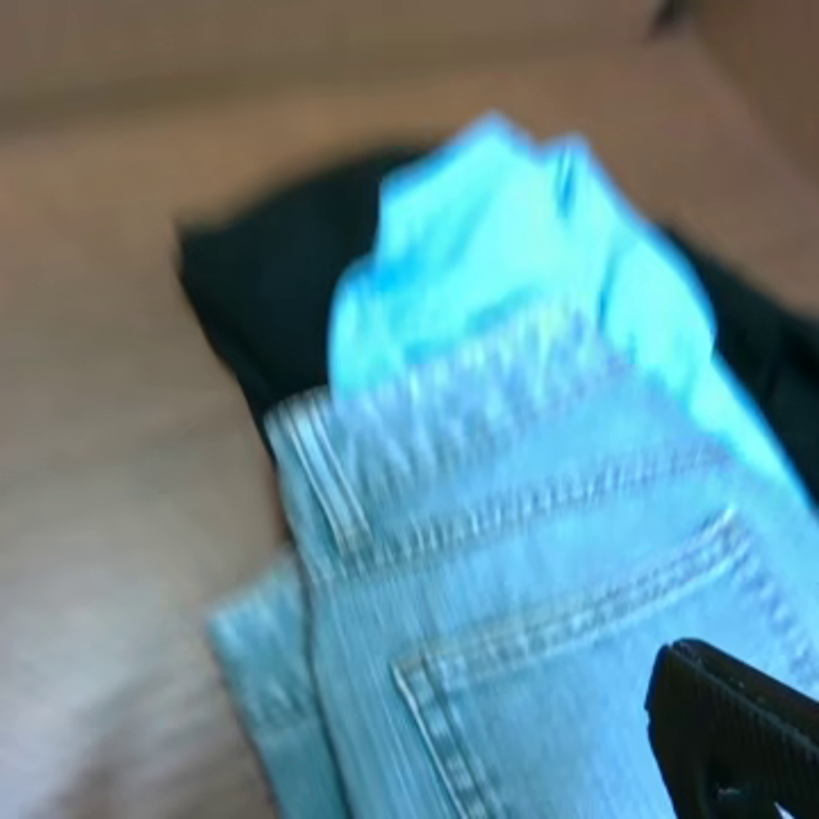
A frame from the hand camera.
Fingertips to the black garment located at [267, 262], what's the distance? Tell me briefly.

Distance is 23 centimetres.

